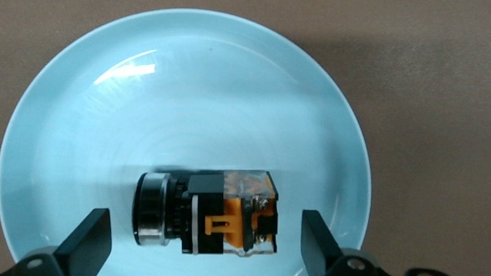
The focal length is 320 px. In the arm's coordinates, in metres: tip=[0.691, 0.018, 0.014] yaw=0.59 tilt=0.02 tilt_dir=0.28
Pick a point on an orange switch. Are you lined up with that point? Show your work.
Orange switch: at (208, 220)
Where the gripper would land: (206, 227)
Offset right in the image ≈ 0.002 m
Offset up in the image ≈ 0.012 m
Image right, in the arm's axes = (cos(yaw), sin(yaw)) = (cos(0.59), sin(0.59)) = (0.831, 0.556)
Image up, in the arm's axes = (-sin(yaw), cos(yaw)) = (-0.556, 0.831)
Move = offset right × image right + offset up × image up = 0.002 × (0.831, 0.556) + 0.012 × (-0.556, 0.831) = (-0.005, 0.011) m
Target = tip + move = (0.691, 0.018) + (-0.005, 0.011) = (0.686, 0.029) m
Distance to move = √((-0.005)² + 0.011²) = 0.012 m
Lined up (within 0.02 m)? 0.012 < 0.02, so yes
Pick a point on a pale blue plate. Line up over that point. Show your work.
Pale blue plate: at (83, 118)
Where the gripper would land: (206, 227)
Offset right in the image ≈ -0.064 m
Offset up in the image ≈ 0.056 m
Image right, in the arm's axes = (cos(yaw), sin(yaw)) = (cos(0.59), sin(0.59)) = (0.831, 0.556)
Image up, in the arm's axes = (-sin(yaw), cos(yaw)) = (-0.556, 0.831)
Move = offset right × image right + offset up × image up = -0.064 × (0.831, 0.556) + 0.056 × (-0.556, 0.831) = (-0.084, 0.011) m
Target = tip + move = (0.691, 0.018) + (-0.084, 0.011) = (0.607, 0.029) m
Distance to move = √((-0.084)² + 0.011²) = 0.085 m
Lined up before the move (within 0.02 m)? 0.085 ≥ 0.02, so no
